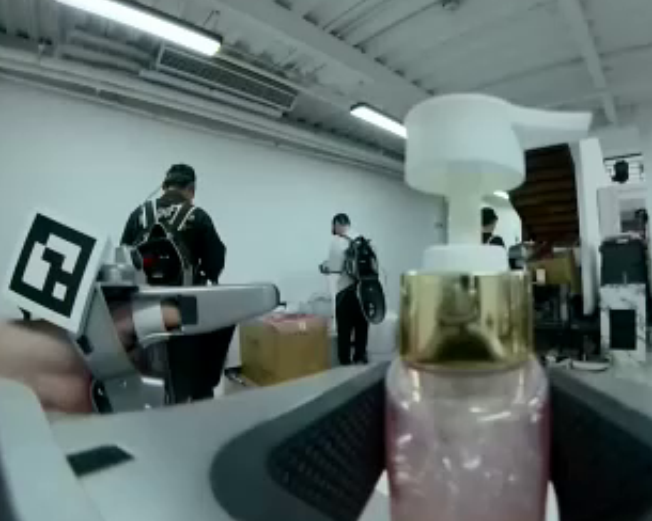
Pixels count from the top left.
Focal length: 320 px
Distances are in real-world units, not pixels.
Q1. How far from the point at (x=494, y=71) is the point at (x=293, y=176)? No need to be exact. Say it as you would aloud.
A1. Eight feet.

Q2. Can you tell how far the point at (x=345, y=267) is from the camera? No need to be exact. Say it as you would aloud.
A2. Eleven feet.

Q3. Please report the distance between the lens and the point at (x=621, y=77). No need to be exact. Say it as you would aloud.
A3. Six feet.

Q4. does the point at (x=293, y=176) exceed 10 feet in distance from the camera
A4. Yes.

